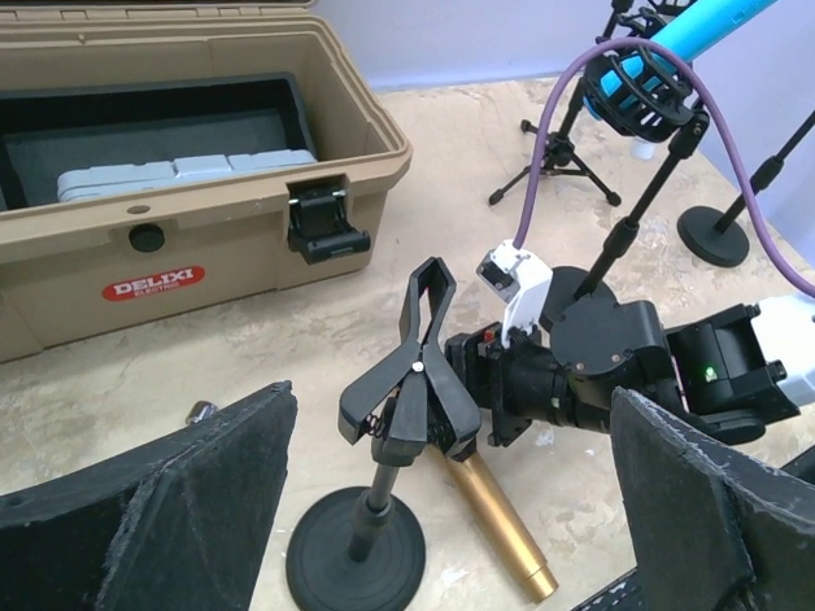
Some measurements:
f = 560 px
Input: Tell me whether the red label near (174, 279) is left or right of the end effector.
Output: left
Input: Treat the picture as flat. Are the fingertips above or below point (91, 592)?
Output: above
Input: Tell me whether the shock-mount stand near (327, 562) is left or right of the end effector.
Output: left
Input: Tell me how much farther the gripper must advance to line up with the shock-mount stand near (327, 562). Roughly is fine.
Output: 6 cm
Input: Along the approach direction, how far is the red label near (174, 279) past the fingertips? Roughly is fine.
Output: 26 cm
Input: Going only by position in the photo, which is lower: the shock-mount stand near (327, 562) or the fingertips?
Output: the shock-mount stand near (327, 562)
